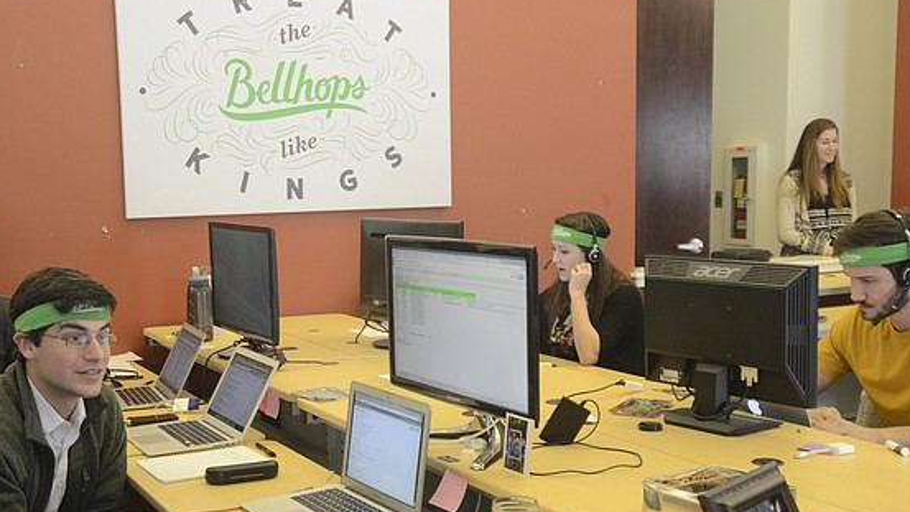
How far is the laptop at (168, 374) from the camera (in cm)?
372.9
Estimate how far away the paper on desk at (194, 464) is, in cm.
285.8
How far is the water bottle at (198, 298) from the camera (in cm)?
439.5
